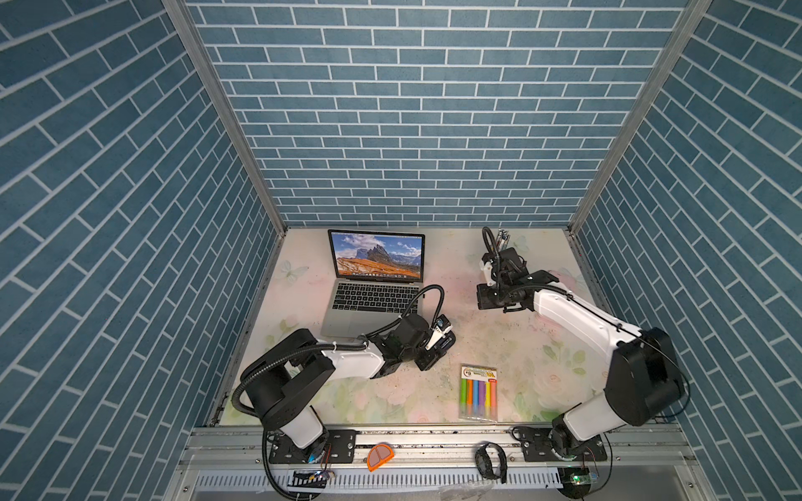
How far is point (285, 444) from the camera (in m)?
0.75
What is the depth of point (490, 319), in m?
0.98
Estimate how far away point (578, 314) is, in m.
0.54
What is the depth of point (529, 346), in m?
0.93
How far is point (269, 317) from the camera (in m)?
0.98
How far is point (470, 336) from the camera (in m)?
0.94
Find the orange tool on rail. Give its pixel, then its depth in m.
(379, 455), 0.713 m
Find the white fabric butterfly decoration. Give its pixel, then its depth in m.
(285, 265), 1.115 m
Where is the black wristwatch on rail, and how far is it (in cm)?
(484, 463), 69.3 cm
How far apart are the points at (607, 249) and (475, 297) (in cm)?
49.7
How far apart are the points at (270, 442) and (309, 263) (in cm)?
56.6
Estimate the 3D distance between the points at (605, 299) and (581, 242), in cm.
26.5
